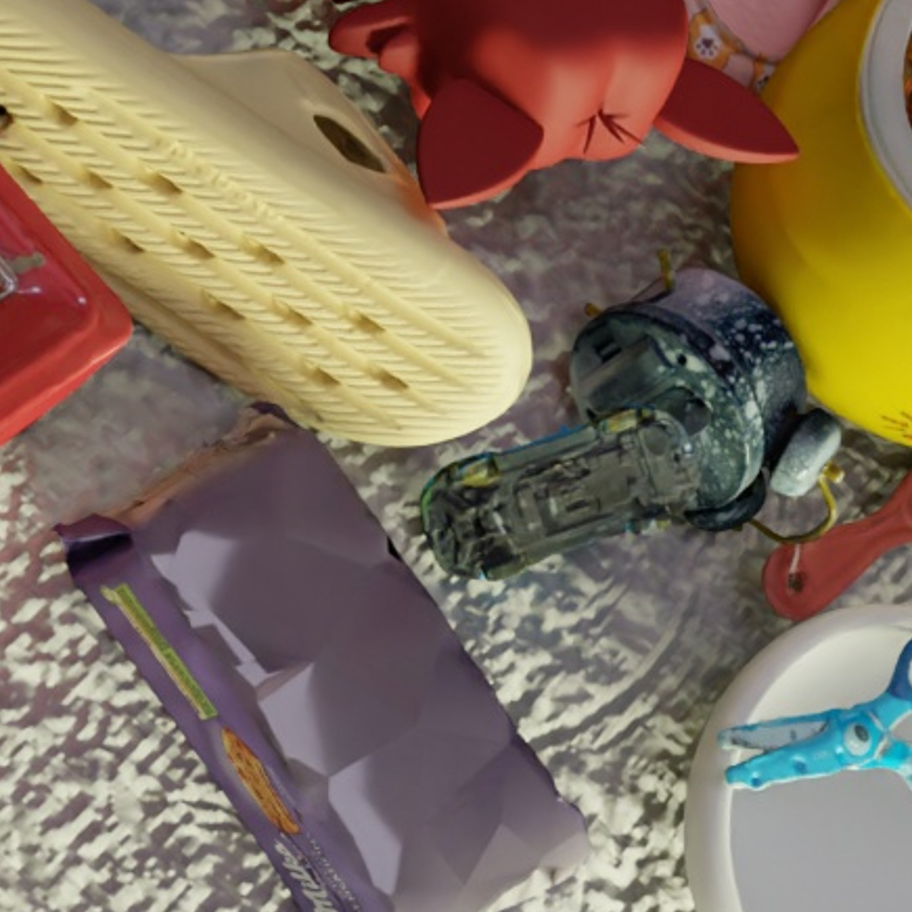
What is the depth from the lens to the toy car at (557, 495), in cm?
72.5
